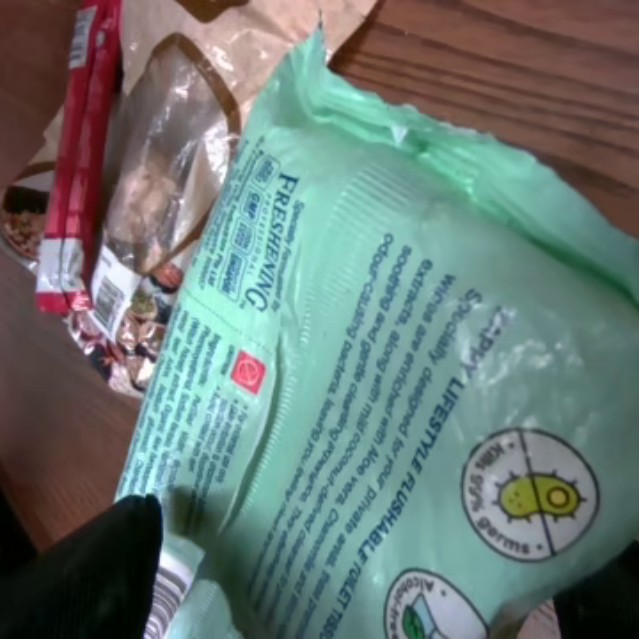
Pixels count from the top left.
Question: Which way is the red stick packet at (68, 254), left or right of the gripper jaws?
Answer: left

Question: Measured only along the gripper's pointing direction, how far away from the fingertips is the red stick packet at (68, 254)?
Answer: approx. 17.4 cm

